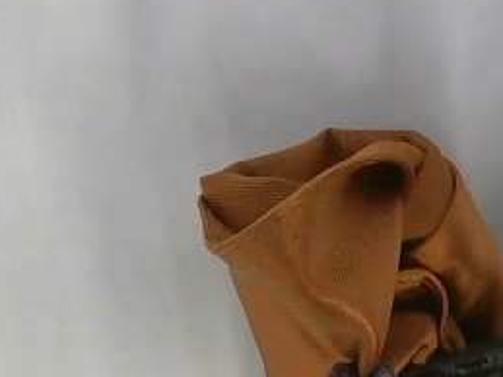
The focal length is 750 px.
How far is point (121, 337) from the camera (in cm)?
18.2
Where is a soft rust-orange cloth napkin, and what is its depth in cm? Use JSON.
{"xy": [356, 245], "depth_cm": 14.8}
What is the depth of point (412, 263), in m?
0.161
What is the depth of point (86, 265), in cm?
17.7
